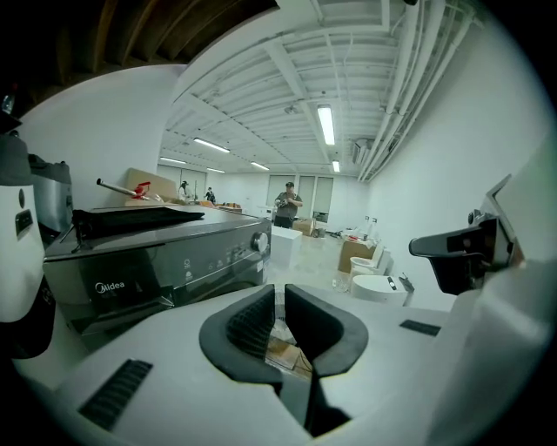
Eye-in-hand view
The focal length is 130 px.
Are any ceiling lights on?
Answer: Yes, several are lit.
What distance separates the point at (203, 114) from the camera, in cm?
Answer: 233
How far away does the washing machine at pixel (165, 261) sit from the point where this was shot, in cm?
Answer: 21
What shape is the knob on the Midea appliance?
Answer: The knob is round.
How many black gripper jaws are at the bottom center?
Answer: Two jaws.
